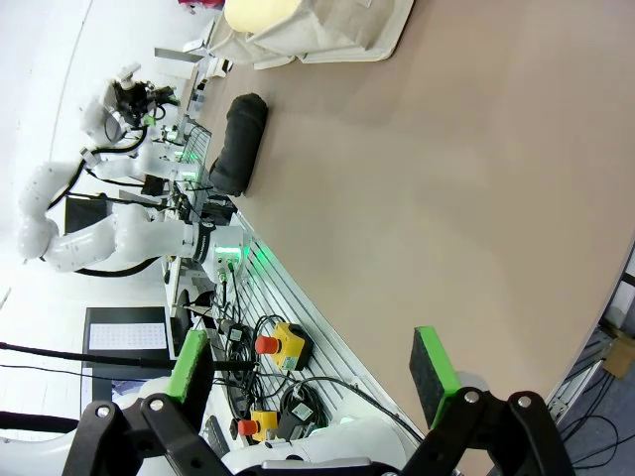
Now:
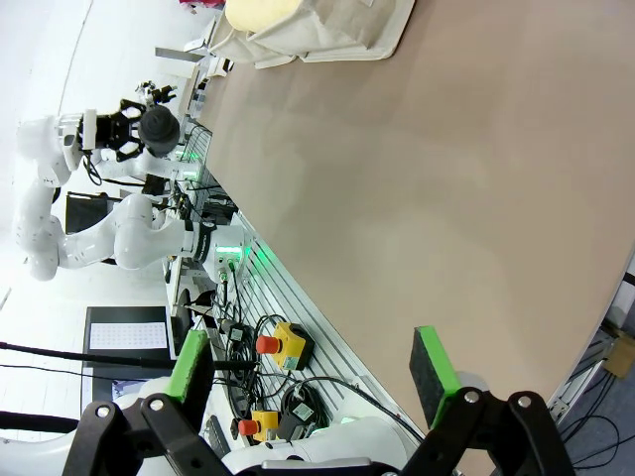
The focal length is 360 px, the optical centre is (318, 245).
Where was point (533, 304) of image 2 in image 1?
[530, 304]
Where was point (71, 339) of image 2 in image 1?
[71, 339]
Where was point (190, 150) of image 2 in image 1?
[189, 150]
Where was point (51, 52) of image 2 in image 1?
[50, 52]
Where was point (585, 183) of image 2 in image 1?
[582, 184]
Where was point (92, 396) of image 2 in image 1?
[92, 396]
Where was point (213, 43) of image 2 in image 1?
[212, 43]
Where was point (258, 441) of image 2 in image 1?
[257, 441]
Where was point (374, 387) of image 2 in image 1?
[373, 387]
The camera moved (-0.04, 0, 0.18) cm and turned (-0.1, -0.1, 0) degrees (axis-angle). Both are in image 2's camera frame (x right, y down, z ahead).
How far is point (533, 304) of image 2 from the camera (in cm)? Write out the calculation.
In image 1: (530, 304)
Lens distortion: too large to triangulate
Depth by eye: about 21.3 cm
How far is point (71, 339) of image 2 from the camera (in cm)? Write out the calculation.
In image 1: (71, 339)
Lens distortion: too large to triangulate
Depth by eye: about 307.9 cm
